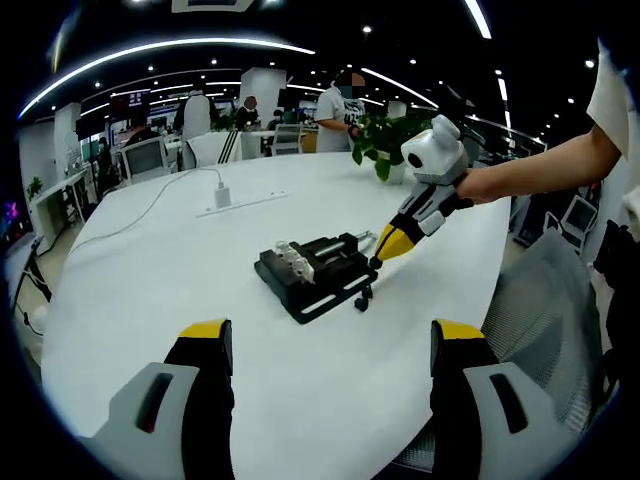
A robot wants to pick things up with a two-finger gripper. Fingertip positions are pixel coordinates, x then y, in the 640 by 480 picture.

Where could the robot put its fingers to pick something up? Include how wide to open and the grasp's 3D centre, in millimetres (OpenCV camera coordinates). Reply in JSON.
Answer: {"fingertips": [[349, 298], [372, 313]], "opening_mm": 38, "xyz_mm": [44, 95, 262]}

